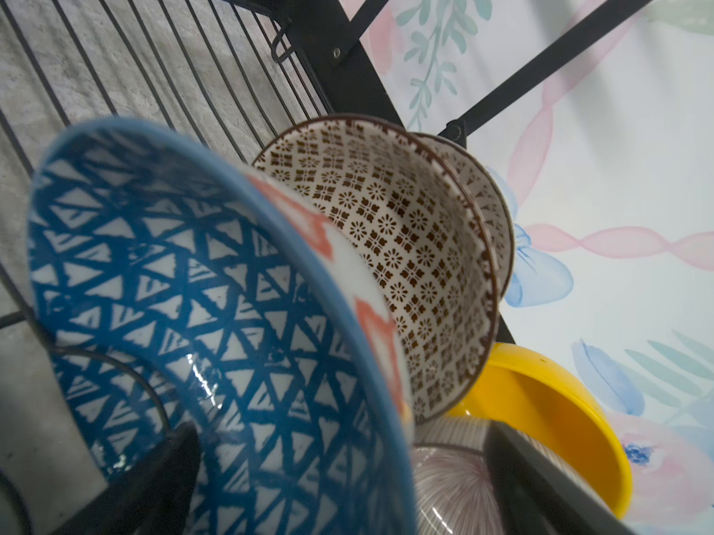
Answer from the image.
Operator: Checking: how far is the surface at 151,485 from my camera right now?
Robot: About 65 millimetres
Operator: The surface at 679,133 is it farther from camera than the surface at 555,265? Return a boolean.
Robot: False
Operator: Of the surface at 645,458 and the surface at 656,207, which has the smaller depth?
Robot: The surface at 656,207
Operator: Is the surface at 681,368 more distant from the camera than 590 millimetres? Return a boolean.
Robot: False
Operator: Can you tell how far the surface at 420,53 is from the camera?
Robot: About 272 millimetres
